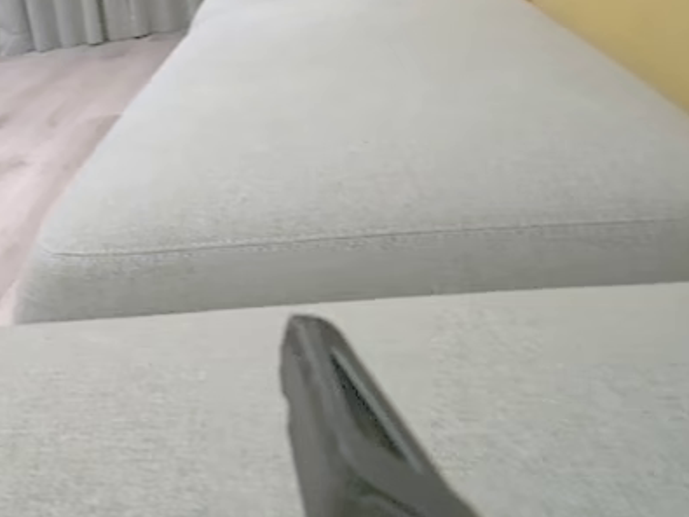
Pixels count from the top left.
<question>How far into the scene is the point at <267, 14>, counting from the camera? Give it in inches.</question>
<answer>Maybe 54.3in.</answer>
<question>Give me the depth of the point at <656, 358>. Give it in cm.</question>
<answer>The depth is 37.9cm.</answer>
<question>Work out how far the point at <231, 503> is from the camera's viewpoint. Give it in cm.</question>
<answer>It's roughly 28.4cm from the lens.</answer>
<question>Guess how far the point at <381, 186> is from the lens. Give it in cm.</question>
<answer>Around 66.2cm.</answer>
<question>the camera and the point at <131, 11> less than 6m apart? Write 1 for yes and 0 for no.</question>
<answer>1</answer>
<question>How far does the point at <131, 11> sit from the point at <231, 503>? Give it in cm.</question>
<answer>About 358.2cm, straight-line.</answer>
